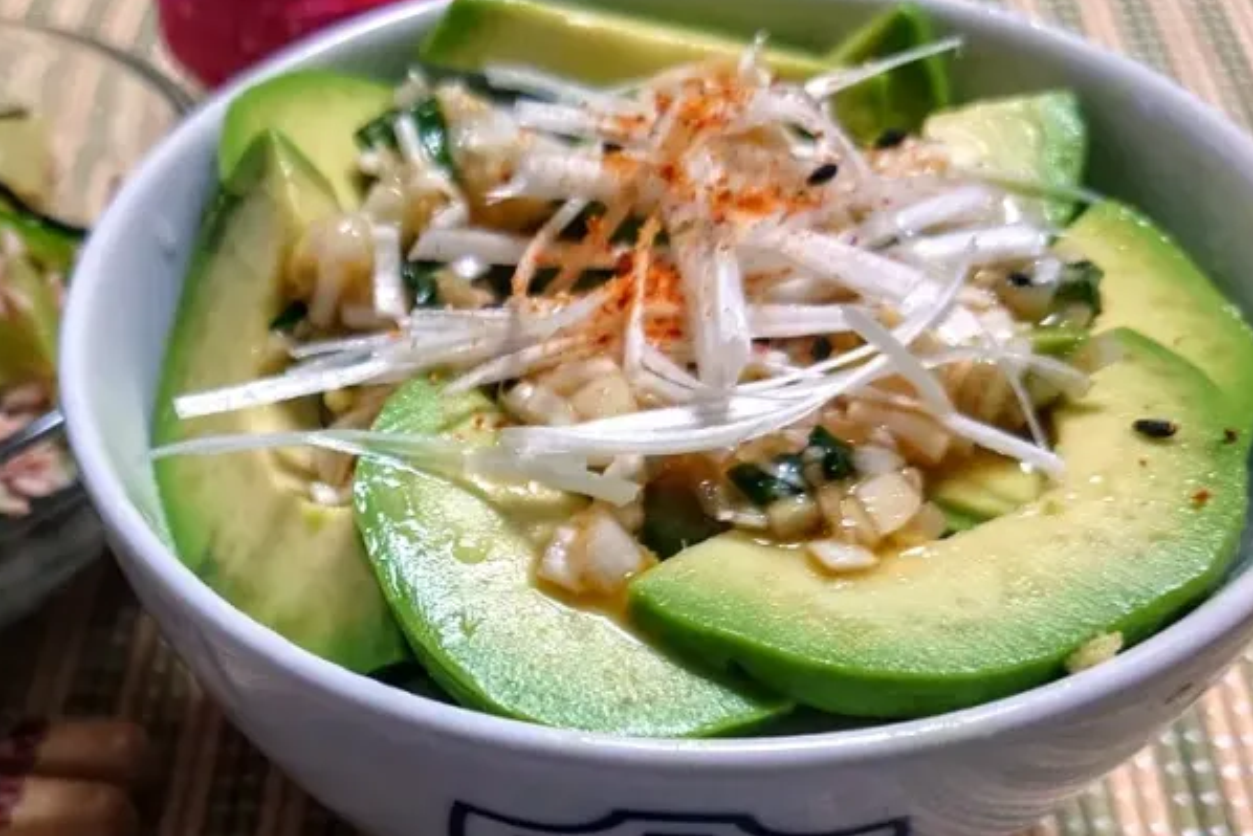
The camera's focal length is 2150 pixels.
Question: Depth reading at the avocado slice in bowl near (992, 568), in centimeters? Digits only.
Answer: 23.5

